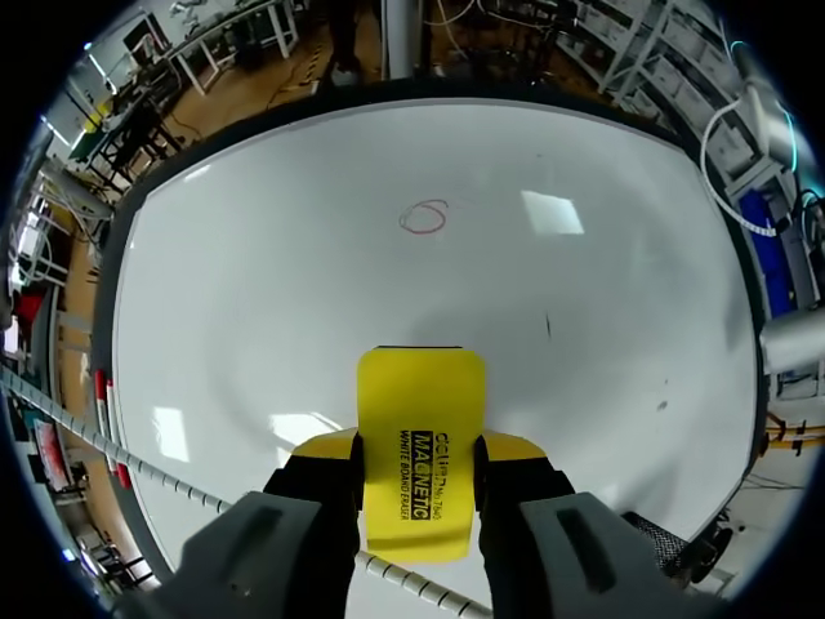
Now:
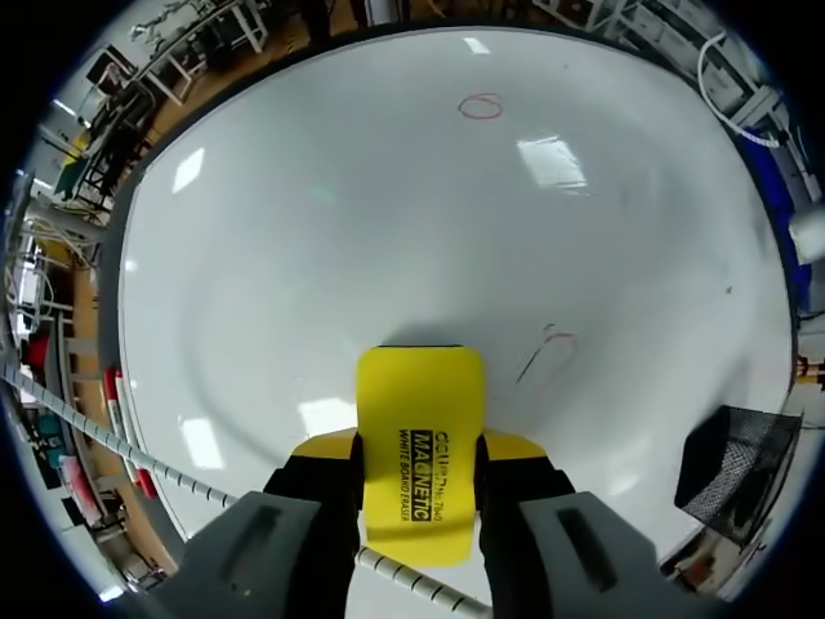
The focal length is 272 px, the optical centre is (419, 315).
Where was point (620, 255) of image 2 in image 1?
[519, 386]
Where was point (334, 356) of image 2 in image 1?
[270, 429]
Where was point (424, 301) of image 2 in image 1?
[333, 407]
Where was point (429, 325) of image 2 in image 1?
[335, 425]
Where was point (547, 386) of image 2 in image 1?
hidden
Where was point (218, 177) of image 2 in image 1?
[199, 245]
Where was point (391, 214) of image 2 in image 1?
[318, 331]
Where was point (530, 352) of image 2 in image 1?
hidden
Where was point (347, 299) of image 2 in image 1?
[281, 392]
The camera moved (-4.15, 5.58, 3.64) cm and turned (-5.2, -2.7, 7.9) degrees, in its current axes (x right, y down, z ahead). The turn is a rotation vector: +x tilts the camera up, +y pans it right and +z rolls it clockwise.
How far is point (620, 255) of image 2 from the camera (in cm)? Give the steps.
Same point in image 1: (519, 386)
Lens distortion: too large to triangulate
Depth by eye ≈ 12.4 cm
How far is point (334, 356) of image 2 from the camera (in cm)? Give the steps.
Same point in image 1: (270, 429)
Lens distortion: too large to triangulate
Depth by eye ≈ 12.9 cm
